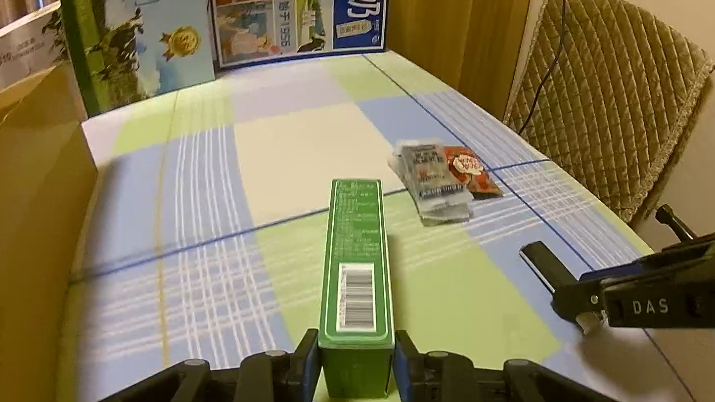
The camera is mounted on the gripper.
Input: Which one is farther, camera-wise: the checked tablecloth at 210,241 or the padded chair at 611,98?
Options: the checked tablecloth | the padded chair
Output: the padded chair
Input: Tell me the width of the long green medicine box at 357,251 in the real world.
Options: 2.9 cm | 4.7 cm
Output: 2.9 cm
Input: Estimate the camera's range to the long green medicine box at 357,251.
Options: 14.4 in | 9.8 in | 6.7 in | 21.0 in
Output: 6.7 in
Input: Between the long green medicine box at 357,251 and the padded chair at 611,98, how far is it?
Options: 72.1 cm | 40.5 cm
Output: 72.1 cm
